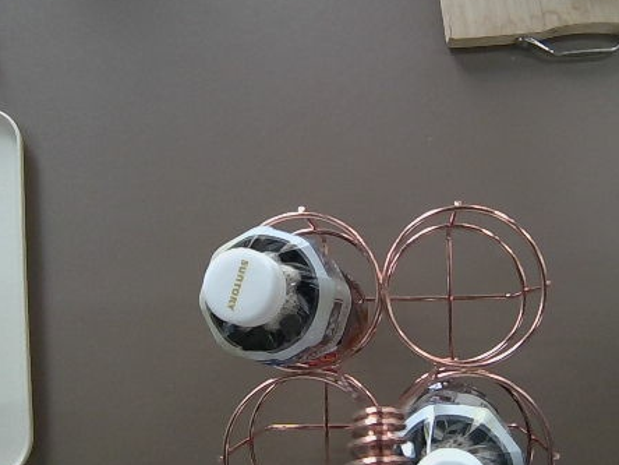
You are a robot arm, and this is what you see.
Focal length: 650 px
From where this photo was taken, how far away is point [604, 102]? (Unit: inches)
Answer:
22.2 inches.
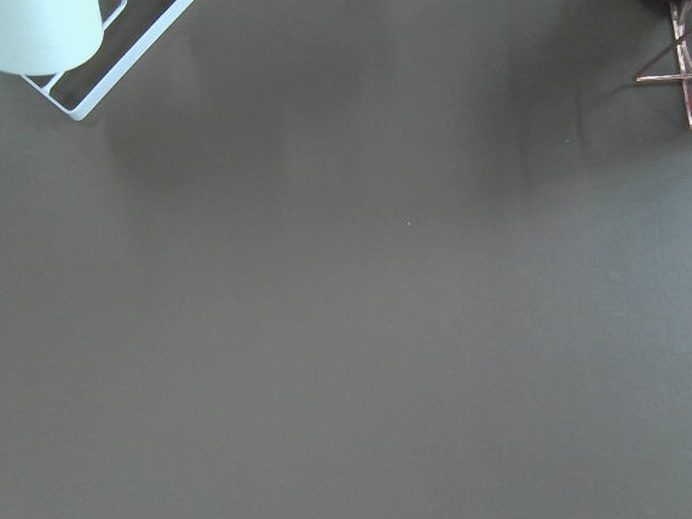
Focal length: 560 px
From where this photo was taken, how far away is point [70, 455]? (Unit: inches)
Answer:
13.8 inches.
